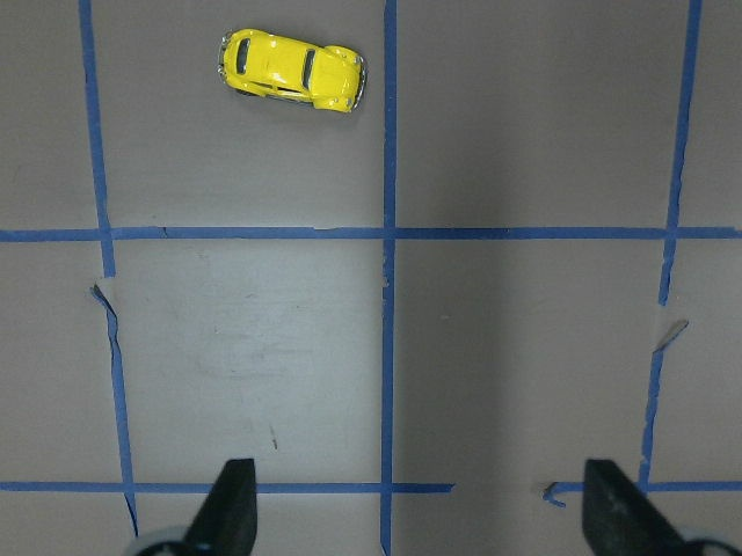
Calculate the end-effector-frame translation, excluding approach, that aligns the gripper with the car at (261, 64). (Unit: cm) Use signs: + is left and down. (9.9, -19.5)
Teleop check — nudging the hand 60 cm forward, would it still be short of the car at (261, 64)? No
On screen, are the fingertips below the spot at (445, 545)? No
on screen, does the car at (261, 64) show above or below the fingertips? Above
